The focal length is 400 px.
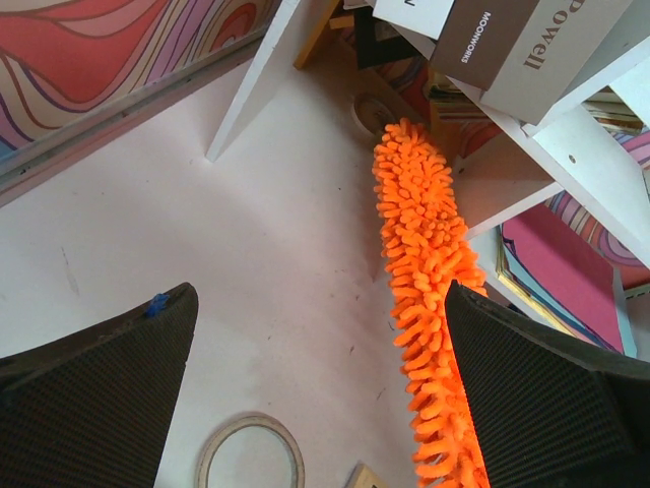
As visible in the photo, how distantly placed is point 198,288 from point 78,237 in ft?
0.355

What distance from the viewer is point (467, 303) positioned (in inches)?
4.96

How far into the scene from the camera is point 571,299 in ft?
1.492

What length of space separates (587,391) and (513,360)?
27mm

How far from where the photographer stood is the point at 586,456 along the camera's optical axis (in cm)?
7.0

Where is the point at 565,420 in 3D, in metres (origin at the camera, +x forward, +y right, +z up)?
(0.075, 0.045, -0.033)

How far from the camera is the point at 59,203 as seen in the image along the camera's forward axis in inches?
13.31

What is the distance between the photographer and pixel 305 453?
35.7 cm

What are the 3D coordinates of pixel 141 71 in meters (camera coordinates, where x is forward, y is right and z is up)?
(0.436, -0.202, 0.189)

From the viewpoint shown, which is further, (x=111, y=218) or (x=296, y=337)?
(x=296, y=337)

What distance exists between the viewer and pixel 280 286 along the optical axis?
0.418 meters

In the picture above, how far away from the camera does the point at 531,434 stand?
87mm

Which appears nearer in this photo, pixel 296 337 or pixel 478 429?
pixel 478 429

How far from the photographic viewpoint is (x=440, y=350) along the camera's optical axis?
0.306m

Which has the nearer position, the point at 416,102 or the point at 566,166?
the point at 566,166

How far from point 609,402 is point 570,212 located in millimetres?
630

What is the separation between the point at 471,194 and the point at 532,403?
358 mm

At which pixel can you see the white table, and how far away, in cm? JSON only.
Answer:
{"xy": [152, 203], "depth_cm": 38.2}
